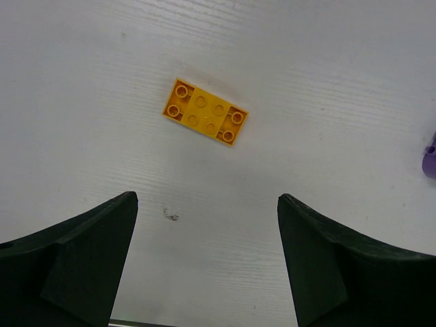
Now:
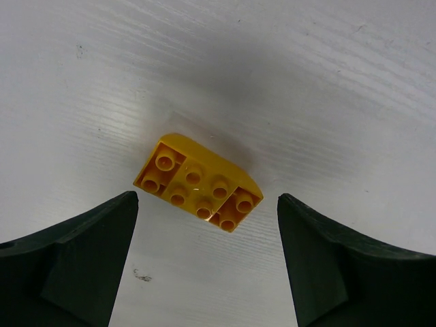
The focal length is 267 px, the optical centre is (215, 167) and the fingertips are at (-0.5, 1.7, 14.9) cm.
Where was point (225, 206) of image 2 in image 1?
[224, 122]
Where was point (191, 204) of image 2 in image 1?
[201, 124]
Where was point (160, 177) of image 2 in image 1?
[179, 103]
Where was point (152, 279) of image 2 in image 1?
[179, 218]
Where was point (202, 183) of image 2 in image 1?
[206, 106]
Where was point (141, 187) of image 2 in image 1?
[167, 114]
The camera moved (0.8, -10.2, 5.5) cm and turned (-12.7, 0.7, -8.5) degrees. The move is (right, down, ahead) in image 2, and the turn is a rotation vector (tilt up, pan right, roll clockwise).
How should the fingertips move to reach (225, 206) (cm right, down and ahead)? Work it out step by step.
Match in image 1: (224, 122)
Lens distortion: small
Corrected for the turn = (224, 122) rotated by (12.7, -0.7, 8.5) degrees = (233, 60)
Shift in y = 60 - 206 = -146 px
Pixels from centre = 60 - 167 = -107 px
Depth = (focal length · move down - pixels from centre · move ahead) / shift = (267 · (-10.2) - (-107) · 5.5) / (-146) = (-2723.4 - (-588.5)) / (-146) = -2134.9 / (-146) = 14.6 cm
Right of the camera = (x - centre x) · depth / focal length = (225 - 215) · 14.6 / 267 = 0.5 cm
Down from the camera = (y - centre y) · depth / focal length = (206 - 167) · 14.6 / 267 = 2.1 cm
From the fingertips = (right, down, depth) - fingertips = (0.5, 2.1, 14.6) - (-0.5, 1.7, 14.9) = (1.0, 0.4, -0.3) cm
Between the fingers? yes
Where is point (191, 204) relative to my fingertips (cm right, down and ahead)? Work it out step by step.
Match in image 1: (201, 124)
Lens distortion: small
Corrected for the turn = (201, 124) rotated by (12.7, -0.7, 8.5) degrees = (208, 58)
Shift in y = 58 - 204 = -146 px
Pixels from centre = 58 - 167 = -109 px
Depth = (focal length · move down - pixels from centre · move ahead) / shift = (267 · (-10.2) - (-109) · 5.5) / (-146) = (-2723.4 - (-599.5)) / (-146) = -2123.9 / (-146) = 14.5 cm
Right of the camera = (x - centre x) · depth / focal length = (191 - 215) · 14.5 / 267 = -1.3 cm
Down from the camera = (y - centre y) · depth / focal length = (204 - 167) · 14.5 / 267 = 2.0 cm
From the fingertips = (right, down, depth) - fingertips = (-1.3, 2.0, 14.5) - (-0.5, 1.7, 14.9) = (-0.8, 0.3, -0.4) cm
Between the fingers? yes
